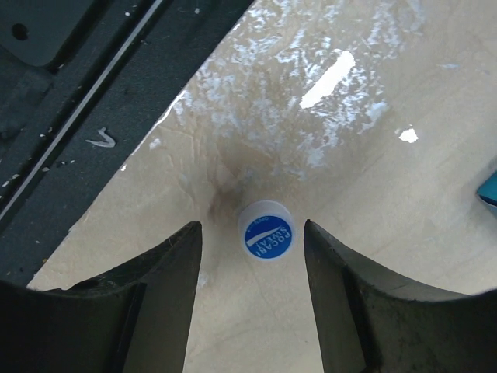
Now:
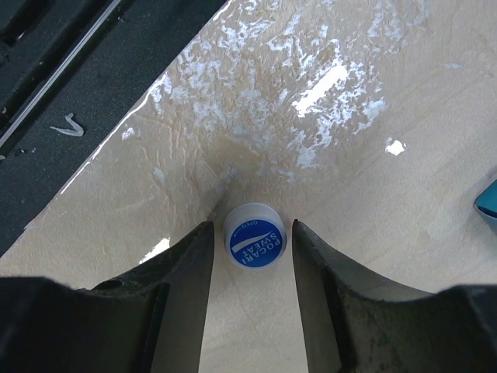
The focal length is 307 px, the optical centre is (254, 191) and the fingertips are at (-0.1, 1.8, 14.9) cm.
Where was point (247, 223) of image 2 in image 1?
[259, 219]
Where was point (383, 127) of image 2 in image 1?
[385, 127]
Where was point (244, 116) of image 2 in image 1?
[257, 123]
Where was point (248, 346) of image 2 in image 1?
[269, 330]
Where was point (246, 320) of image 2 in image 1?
[266, 307]
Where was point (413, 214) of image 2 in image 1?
[418, 205]
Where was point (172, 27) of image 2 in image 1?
[189, 46]
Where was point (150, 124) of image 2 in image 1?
[173, 134]
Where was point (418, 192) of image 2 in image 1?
[421, 184]
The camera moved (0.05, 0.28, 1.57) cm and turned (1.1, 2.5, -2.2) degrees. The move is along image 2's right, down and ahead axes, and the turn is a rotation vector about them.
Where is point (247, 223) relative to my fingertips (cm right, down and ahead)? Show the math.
Same point in image 1: (259, 219)
Lens distortion: small
With the camera's turn undone = (259, 219) rotated by (-1.1, -2.5, 2.2) degrees = (244, 225)
Shift in x = 244 − 247 = -3 px, too small to triangulate
Depth ≈ 13.5 cm
Right of the camera = (x − centre x) × depth / focal length = (247 − 254) × 13.5 / 307 = -0.3 cm
Down from the camera = (y − centre y) × depth / focal length = (223 − 191) × 13.5 / 307 = 1.4 cm
From the fingertips = (right, down, depth) − fingertips = (-0.3, 1.4, 13.5) − (-0.1, 1.8, 14.9) = (-0.2, -0.4, -1.4) cm
Is that point where the fingertips would close? maybe
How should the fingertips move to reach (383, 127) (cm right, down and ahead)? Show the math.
Same point in image 1: (385, 127)
Lens distortion: small
With the camera's turn undone = (385, 127) rotated by (-1.1, -2.5, 2.2) degrees = (371, 139)
Shift in x = 371 − 383 = -12 px
Pixels from centre = 371 − 254 = 117 px
Depth = (focal length × move right − pixels from centre × move ahead) / shift = (307 × 0.05 − 117 × 1.57) / (-12) = (15.35 − 183.69) / (-12) = -168.34 / (-12) = 14.0 cm
Right of the camera = (x − centre x) × depth / focal length = (383 − 254) × 14.0 / 307 = 5.9 cm
Down from the camera = (y − centre y) × depth / focal length = (127 − 191) × 14.0 / 307 = -2.9 cm
From the fingertips = (right, down, depth) − fingertips = (5.9, -2.9, 14.0) − (-0.1, 1.8, 14.9) = (6.0, -4.7, -0.9) cm
Is that point where the fingertips would close? no
